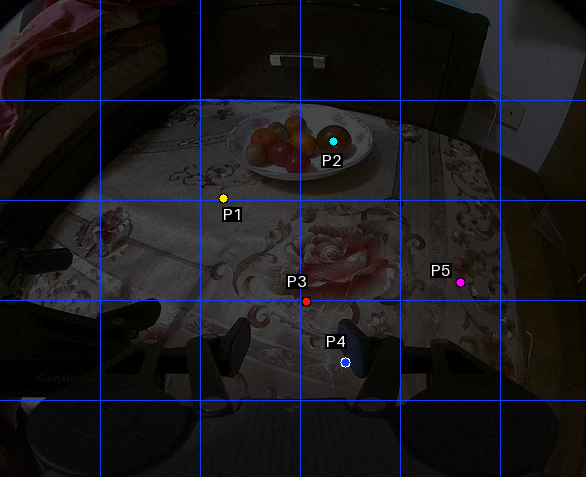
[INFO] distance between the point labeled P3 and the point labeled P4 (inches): 2
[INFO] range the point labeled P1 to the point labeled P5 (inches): 10
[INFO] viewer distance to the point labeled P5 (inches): 8
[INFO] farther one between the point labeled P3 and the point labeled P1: point labeled P1
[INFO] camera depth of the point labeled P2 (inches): 11
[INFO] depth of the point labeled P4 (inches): 7
